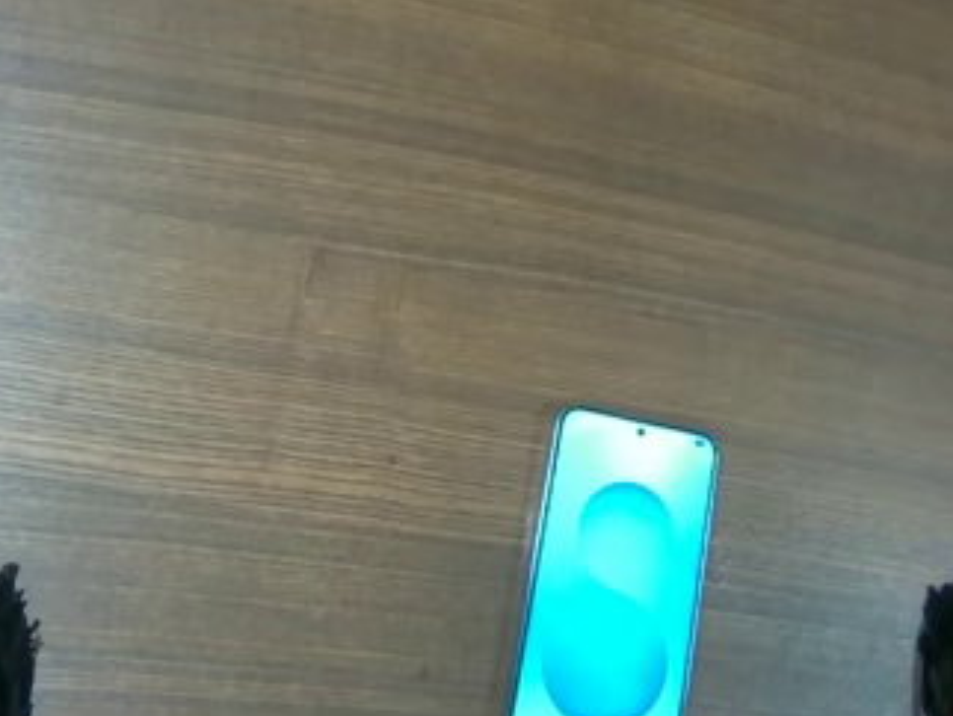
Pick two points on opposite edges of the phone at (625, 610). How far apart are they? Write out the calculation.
True span ≈ 7.0 cm
Edges: (528, 596), (697, 621)
Span in the image = sqrt((697 - 528)^2 + (621 - 596)^2) = 171 px
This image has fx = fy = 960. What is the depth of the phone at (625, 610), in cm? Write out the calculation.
Distance = focal length * true span / span in the image = 960 * 7.0 / 171 = 39.3 cm
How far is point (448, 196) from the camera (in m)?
0.396
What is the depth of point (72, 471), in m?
0.341
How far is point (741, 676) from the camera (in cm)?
39.1
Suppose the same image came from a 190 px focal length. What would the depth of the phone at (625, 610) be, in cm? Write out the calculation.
Distance = focal length * true span / span in the image = 190 * 7.0 / 171 = 7.8 cm
